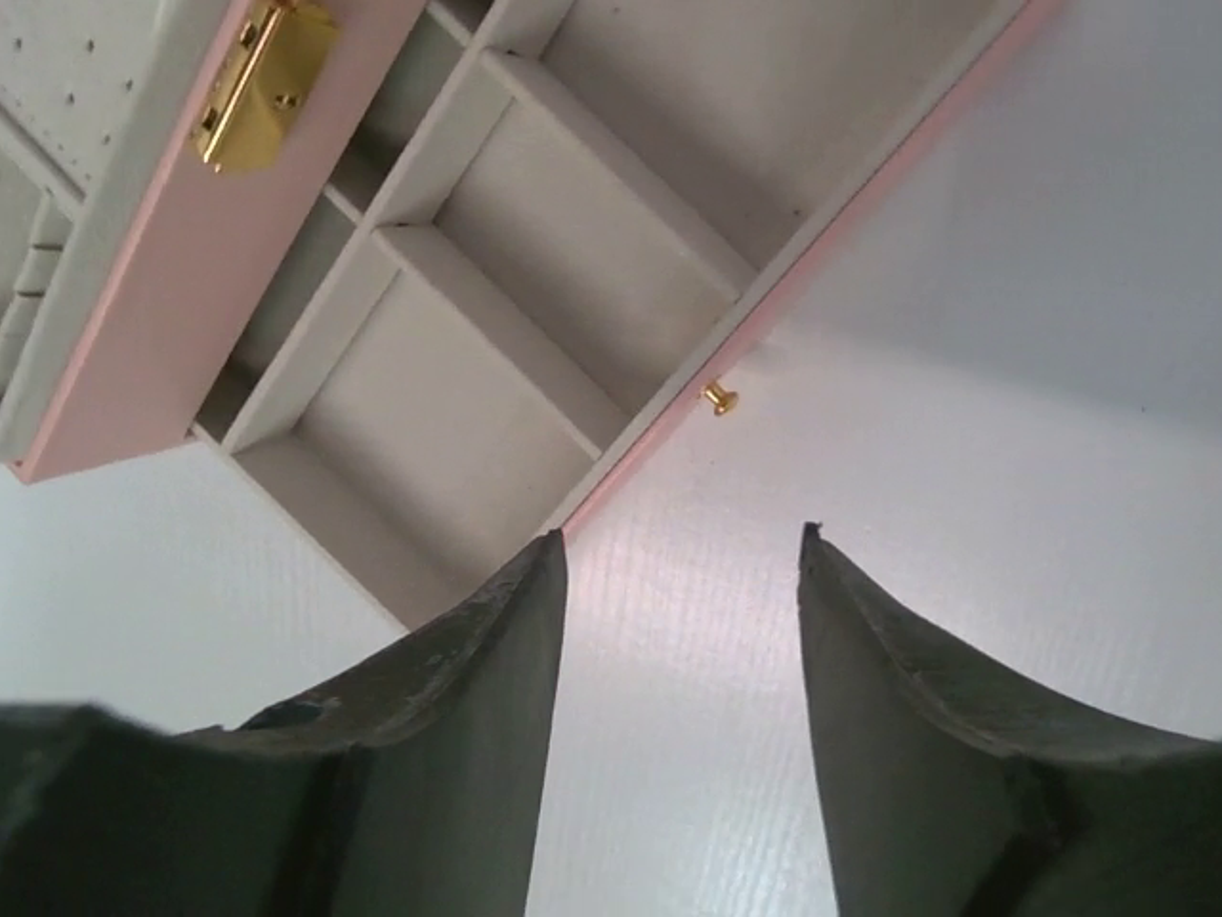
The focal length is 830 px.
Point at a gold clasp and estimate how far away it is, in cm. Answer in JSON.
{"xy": [287, 37], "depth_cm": 15.1}
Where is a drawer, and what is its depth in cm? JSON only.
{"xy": [619, 157], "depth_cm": 19.4}
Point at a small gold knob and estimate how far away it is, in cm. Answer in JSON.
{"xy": [720, 396], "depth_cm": 20.5}
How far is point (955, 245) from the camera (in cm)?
18.4
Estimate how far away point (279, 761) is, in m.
0.04
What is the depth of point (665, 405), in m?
0.20
